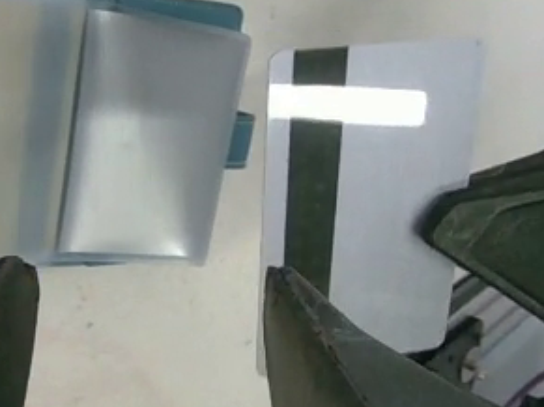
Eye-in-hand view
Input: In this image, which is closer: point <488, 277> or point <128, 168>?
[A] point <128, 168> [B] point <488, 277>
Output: B
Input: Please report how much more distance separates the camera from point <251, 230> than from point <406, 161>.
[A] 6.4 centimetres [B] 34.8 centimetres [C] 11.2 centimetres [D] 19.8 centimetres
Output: D
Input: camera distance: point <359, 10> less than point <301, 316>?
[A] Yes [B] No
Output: B
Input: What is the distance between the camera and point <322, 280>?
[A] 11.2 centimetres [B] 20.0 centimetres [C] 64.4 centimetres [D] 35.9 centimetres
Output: B
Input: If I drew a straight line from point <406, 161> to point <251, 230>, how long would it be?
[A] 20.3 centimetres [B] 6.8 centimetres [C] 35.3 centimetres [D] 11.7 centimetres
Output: A
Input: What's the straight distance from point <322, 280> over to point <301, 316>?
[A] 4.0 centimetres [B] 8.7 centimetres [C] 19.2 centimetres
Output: B
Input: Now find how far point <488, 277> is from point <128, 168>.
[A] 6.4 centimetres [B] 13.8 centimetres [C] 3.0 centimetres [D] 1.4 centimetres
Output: B
